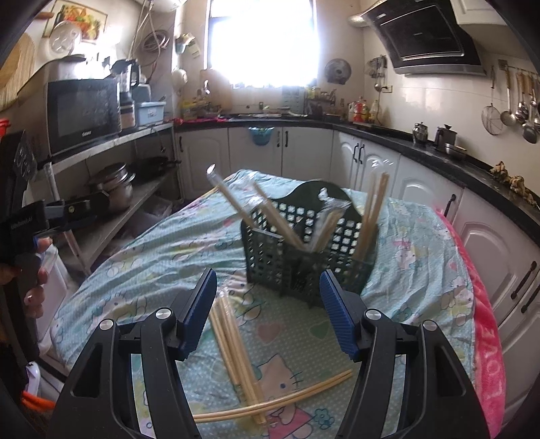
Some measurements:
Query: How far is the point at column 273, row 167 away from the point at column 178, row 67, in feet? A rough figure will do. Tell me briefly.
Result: Around 5 feet.
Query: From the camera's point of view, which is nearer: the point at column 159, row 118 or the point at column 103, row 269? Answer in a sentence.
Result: That's the point at column 103, row 269.
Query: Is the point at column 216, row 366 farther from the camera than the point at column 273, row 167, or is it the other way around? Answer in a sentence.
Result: The point at column 273, row 167 is the more distant one.
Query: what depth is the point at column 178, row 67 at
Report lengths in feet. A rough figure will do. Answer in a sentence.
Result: The camera is 5 feet from the point at column 178, row 67.
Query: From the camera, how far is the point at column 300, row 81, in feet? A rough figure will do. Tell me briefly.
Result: 6 feet.
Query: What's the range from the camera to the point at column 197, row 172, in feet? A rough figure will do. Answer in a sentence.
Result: The depth is 5 feet.
